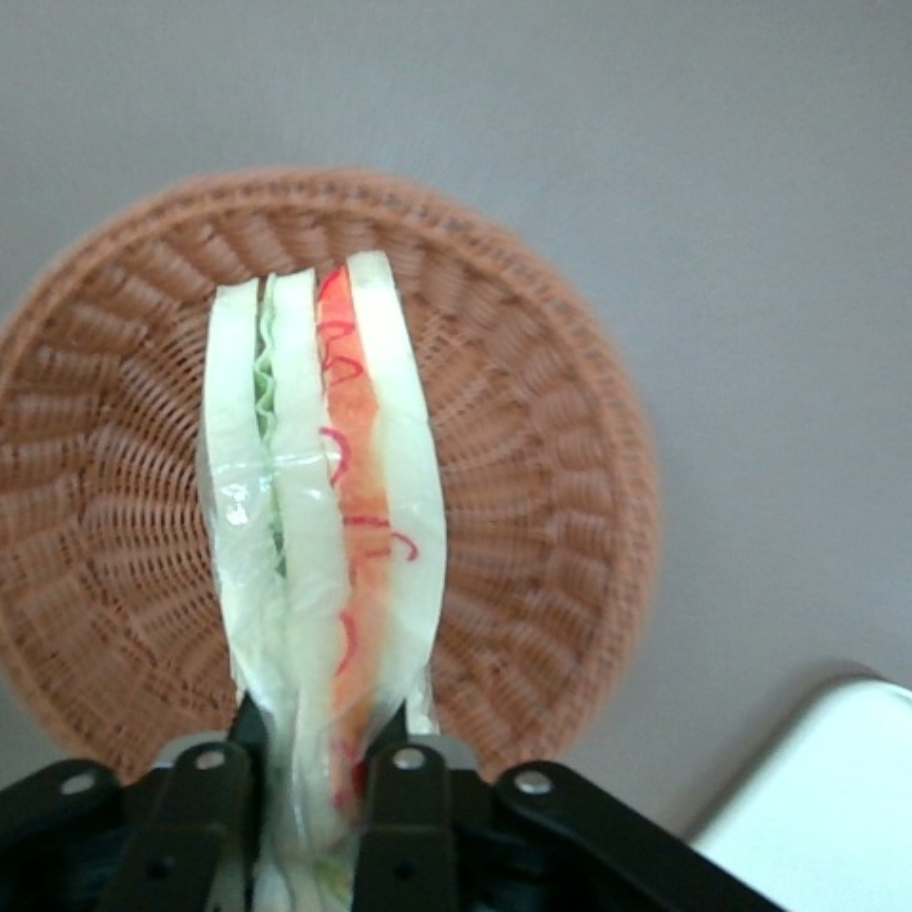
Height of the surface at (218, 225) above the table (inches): 1.8
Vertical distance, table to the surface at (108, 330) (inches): 1.2
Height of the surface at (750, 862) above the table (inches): 0.0
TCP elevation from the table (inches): 7.7
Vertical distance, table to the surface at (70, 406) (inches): 1.0
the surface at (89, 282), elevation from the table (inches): 2.0
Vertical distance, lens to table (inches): 13.7
